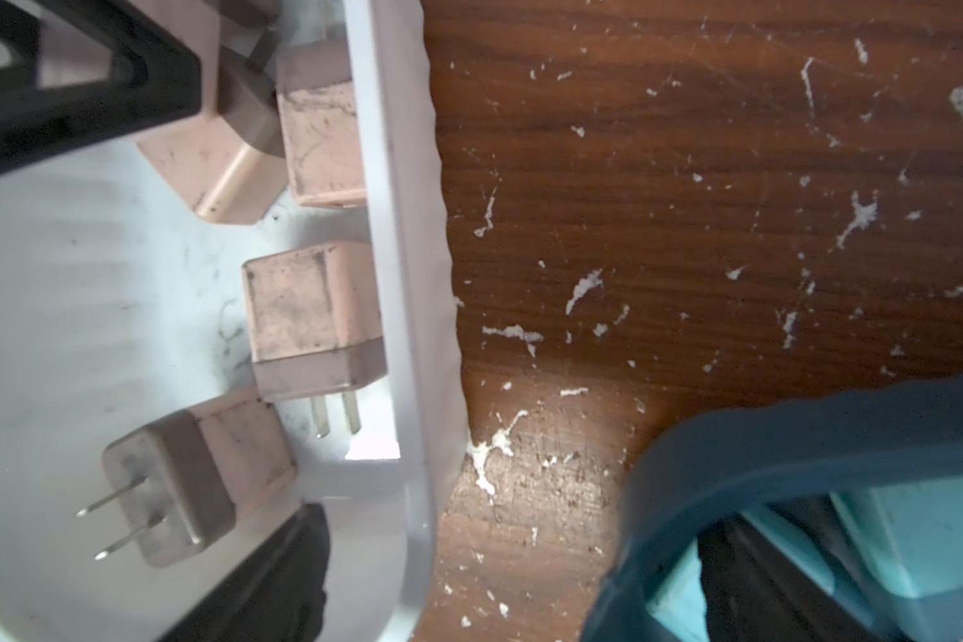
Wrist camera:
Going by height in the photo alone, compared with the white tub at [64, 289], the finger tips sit lower.
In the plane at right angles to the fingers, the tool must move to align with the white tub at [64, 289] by 6 inches to the left and 1 inch up.
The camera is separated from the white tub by 6 inches.
